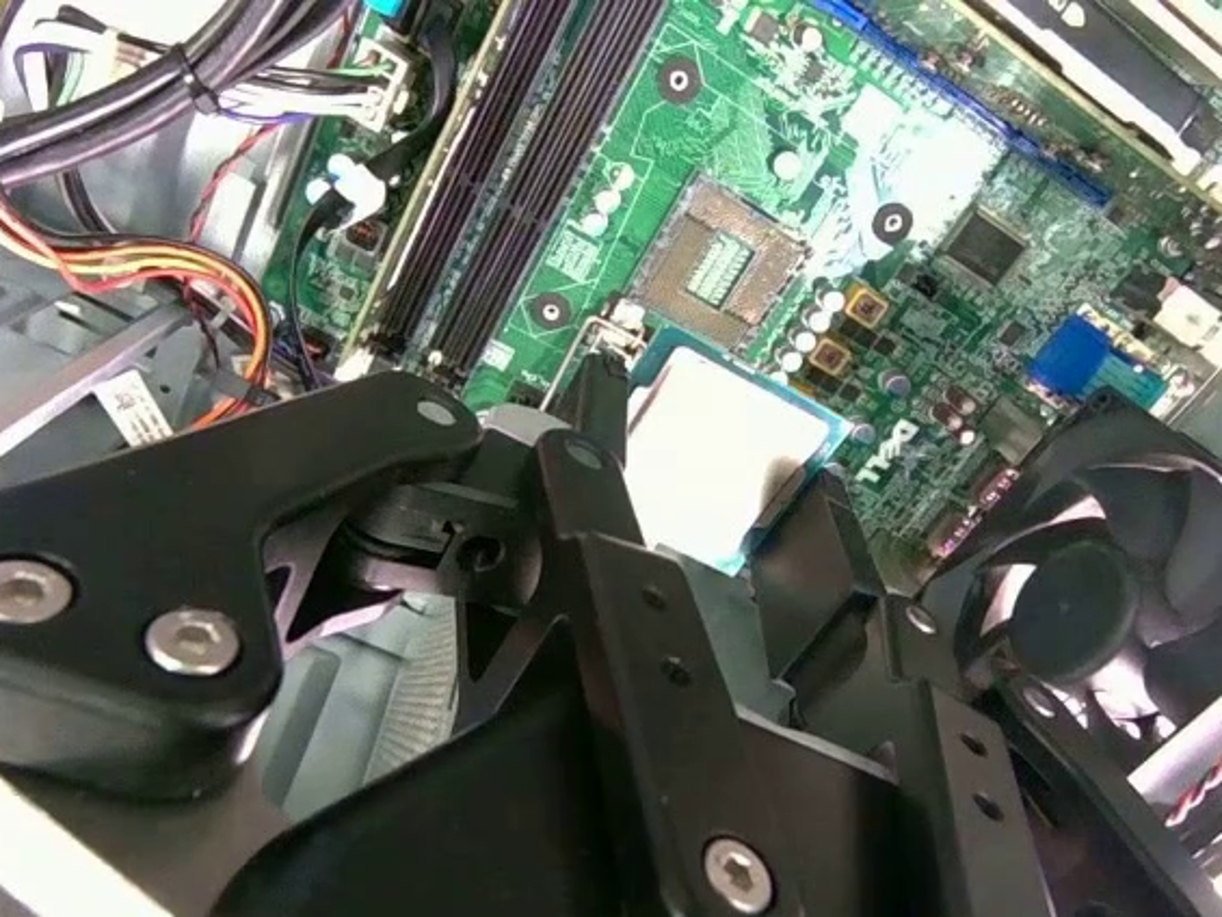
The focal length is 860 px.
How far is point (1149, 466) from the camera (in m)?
0.206
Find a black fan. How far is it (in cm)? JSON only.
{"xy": [1073, 597], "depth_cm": 20.5}
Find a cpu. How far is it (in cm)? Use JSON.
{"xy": [727, 444], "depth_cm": 14.7}
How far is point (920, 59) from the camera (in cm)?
22.0
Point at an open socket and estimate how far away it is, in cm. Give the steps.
Pixel: (719, 243)
Endpoints: (662, 234), (775, 302)
Apparent size = sqrt((775 - 662)^2 + (302 - 234)^2) = 132 px
Actual size ≈ 4.0 cm
Depth = focal length * actual size / apparent size = 860 * 4.0 / 132 = 26.1 cm
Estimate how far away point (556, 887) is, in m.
0.063
